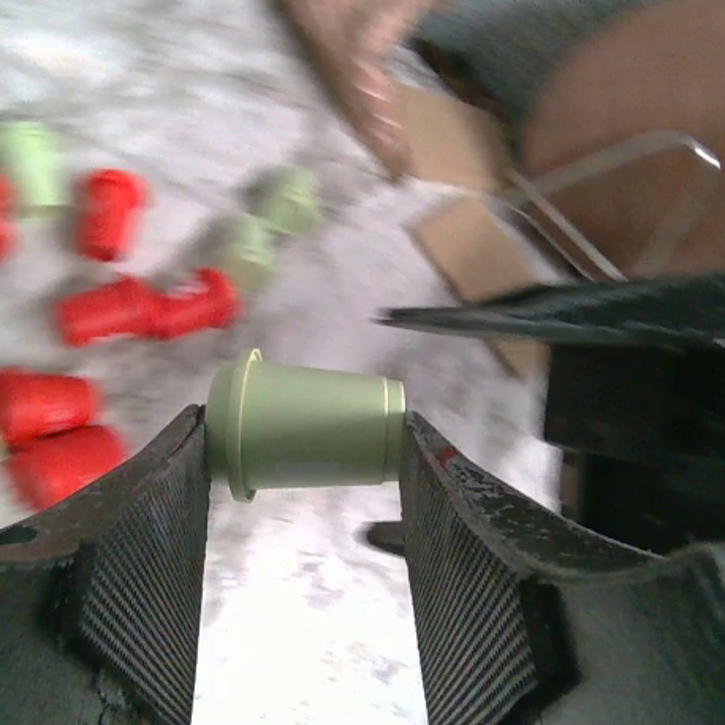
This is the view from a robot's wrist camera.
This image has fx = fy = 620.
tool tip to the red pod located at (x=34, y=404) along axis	7 centimetres
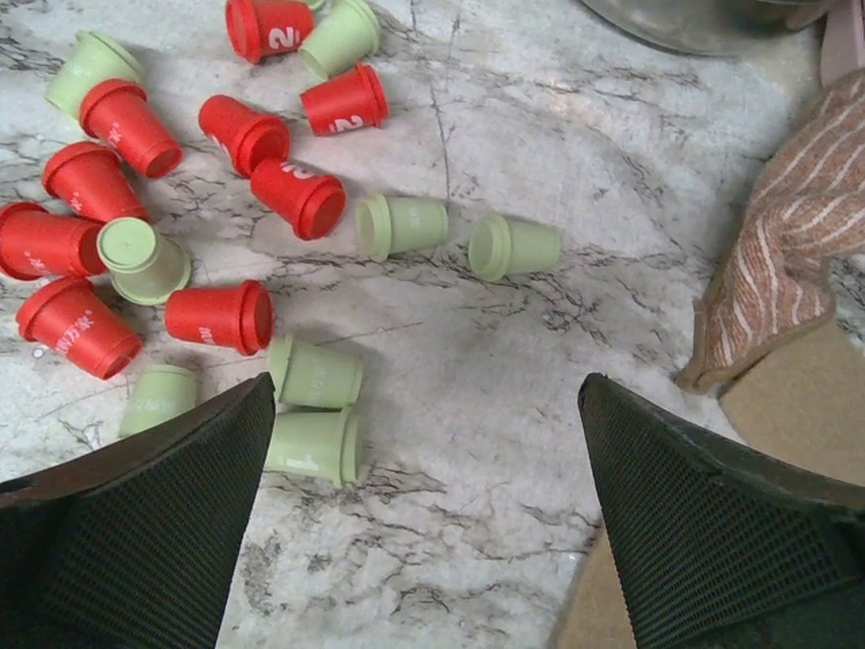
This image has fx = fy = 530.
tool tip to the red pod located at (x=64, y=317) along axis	7 centimetres
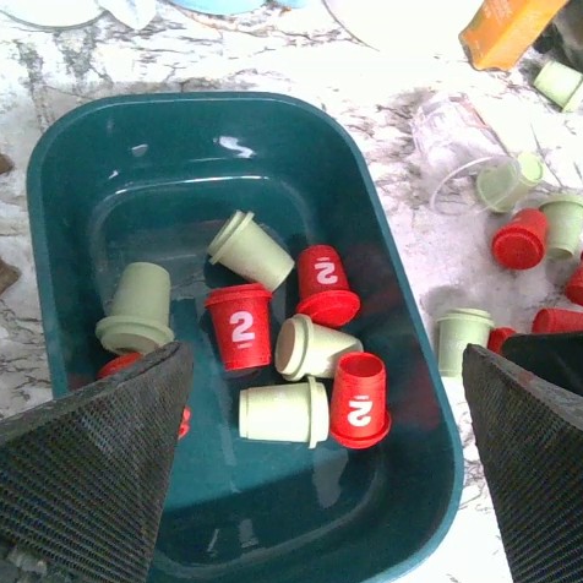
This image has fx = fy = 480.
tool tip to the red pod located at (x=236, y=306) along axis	7 centimetres
